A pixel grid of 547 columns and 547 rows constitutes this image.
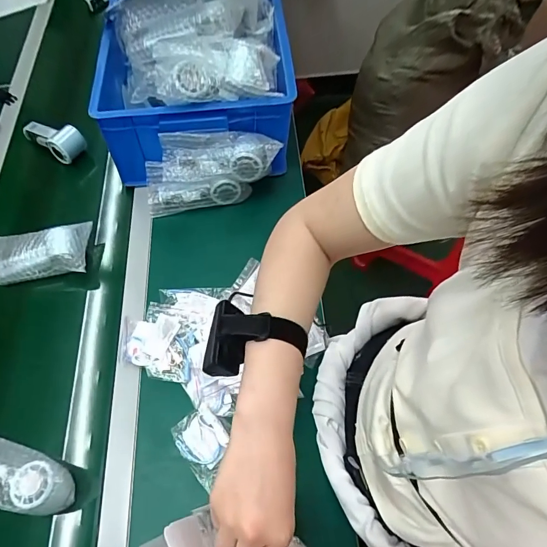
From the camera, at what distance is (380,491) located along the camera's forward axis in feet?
1.246

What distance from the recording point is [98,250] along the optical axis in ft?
2.403

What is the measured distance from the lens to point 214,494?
10.54 inches

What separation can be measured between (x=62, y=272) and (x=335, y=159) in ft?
4.462

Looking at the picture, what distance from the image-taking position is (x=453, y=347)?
254 mm

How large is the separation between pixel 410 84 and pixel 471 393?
4.660 ft

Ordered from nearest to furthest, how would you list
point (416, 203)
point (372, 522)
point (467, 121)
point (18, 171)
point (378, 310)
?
1. point (467, 121)
2. point (416, 203)
3. point (372, 522)
4. point (378, 310)
5. point (18, 171)

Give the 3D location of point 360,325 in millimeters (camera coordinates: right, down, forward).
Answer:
(113, 76, 528)

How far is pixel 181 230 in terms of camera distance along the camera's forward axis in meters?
0.740

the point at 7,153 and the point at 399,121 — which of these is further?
the point at 399,121

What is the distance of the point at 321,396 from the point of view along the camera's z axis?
1.640 ft

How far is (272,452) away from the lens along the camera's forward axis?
0.904 ft

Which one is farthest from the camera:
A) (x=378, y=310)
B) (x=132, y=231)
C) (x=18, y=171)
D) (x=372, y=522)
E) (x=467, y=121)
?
(x=18, y=171)

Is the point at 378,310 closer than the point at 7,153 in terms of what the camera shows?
Yes

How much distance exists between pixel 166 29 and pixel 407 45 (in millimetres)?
944

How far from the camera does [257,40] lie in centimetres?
76.5

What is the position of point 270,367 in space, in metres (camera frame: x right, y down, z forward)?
(-0.004, 0.081, 0.309)

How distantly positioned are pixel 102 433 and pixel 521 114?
578 millimetres

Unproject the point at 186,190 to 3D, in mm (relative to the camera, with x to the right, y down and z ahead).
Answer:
(-168, -148, 716)

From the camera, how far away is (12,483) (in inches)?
16.21

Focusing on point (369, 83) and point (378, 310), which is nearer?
point (378, 310)

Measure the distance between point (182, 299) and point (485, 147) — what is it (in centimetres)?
48.9

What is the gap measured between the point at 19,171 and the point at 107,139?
0.420m
